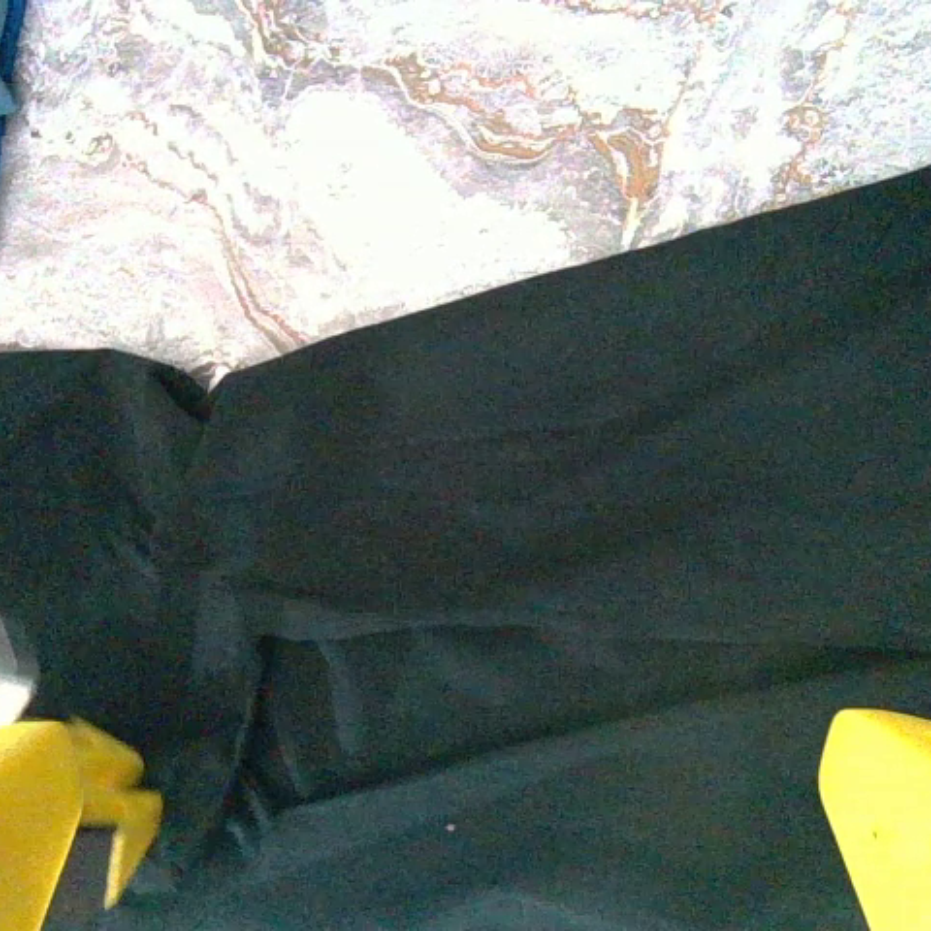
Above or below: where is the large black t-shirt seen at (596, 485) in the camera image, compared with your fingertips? Above.
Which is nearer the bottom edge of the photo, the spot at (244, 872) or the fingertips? The spot at (244, 872).
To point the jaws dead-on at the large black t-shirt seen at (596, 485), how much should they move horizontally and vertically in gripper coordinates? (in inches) Right by 1.9 inches, then down by 1.5 inches.
